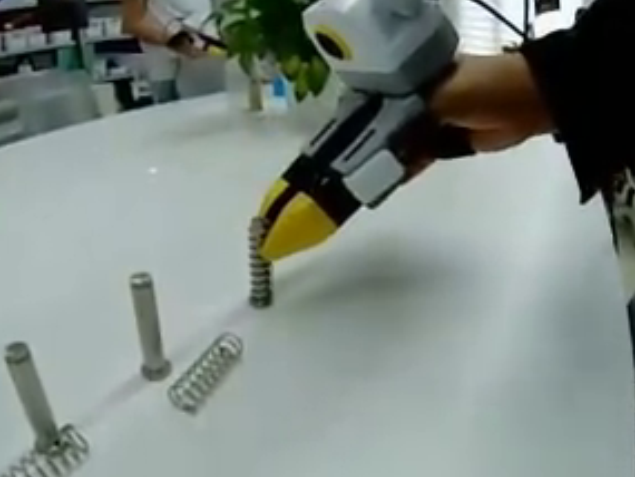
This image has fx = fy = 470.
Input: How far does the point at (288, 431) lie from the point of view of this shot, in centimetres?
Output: 20.2 cm
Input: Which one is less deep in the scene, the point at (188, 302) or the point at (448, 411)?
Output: the point at (448, 411)
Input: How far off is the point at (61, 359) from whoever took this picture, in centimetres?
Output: 23.7 cm
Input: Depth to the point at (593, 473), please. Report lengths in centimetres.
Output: 17.7 cm
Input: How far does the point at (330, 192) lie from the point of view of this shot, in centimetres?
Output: 27.0 cm
